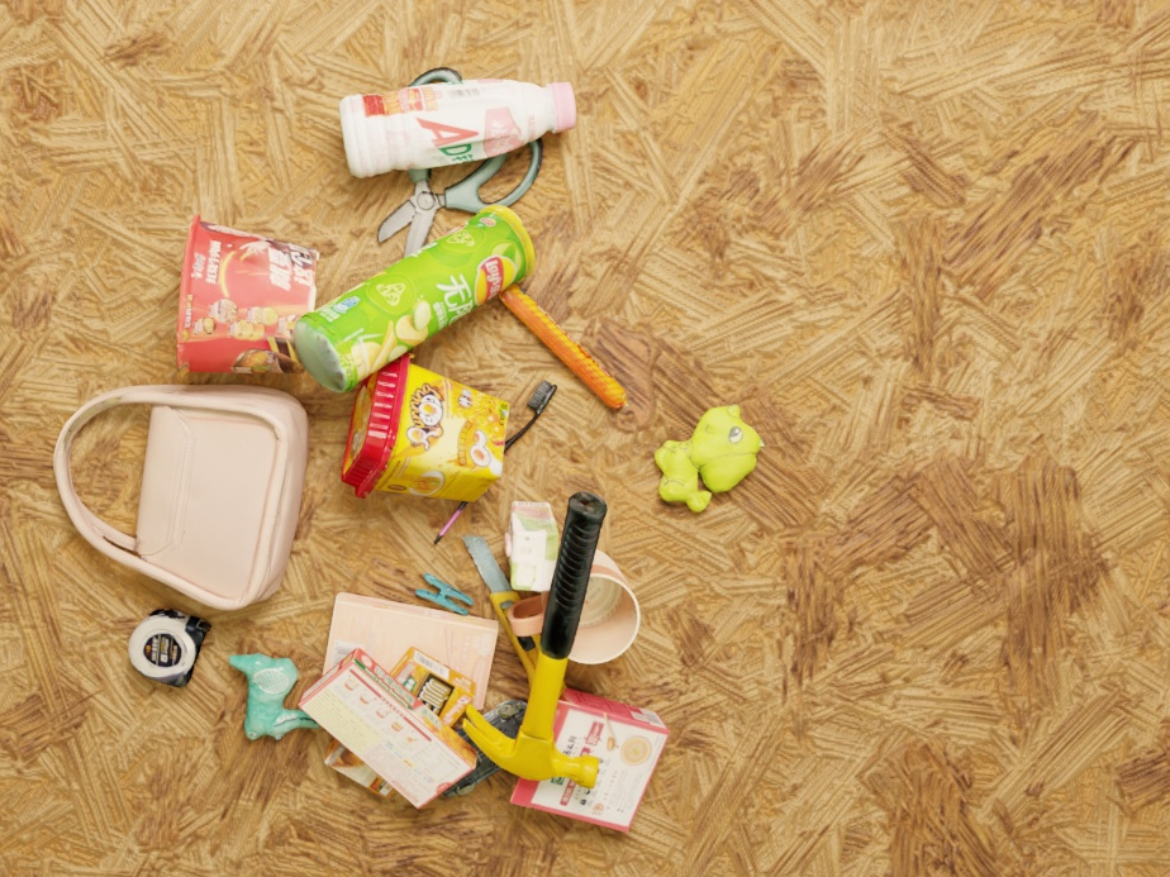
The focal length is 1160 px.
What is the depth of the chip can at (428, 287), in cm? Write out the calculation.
Edge pixels: (304, 369), (529, 235)
Physical size across the line of sight ≈ 21.9 cm
Apparent size = √((529 − 304)² + (369 − 235)²) = 262 px
Distance from the camera = focal length × physical size ÷ apparent size = 1160 × 21.9 ÷ 262 = 97.0 cm
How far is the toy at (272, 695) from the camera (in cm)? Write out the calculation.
Edge pixels: (259, 653), (279, 740)
Physical size across the line of sight ≈ 8.5 cm
Apparent size = √((279 − 259)² + (740 − 653)²) = 89 px
Distance from the camera = focal length × physical size ÷ apparent size = 1160 × 8.5 ÷ 89 = 110.8 cm
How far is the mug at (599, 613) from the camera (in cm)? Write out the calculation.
Edge pixels: (515, 633), (618, 567)
Physical size across the line of sight ≈ 11.2 cm
Apparent size = √((618 − 515)² + (633 − 567)²) = 122 px
Distance from the camera = focal length × physical size ÷ apparent size = 1160 × 11.2 ÷ 122 = 106.5 cm
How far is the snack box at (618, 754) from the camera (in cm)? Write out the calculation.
Edge pixels: (616, 701), (566, 817)
Physical size across the line of sight ≈ 12.1 cm
Apparent size = √((616 − 566)² + (817 − 701)²) = 126 px
Distance from the camera = focal length × physical size ÷ apparent size = 1160 × 12.1 ÷ 126 = 111.4 cm
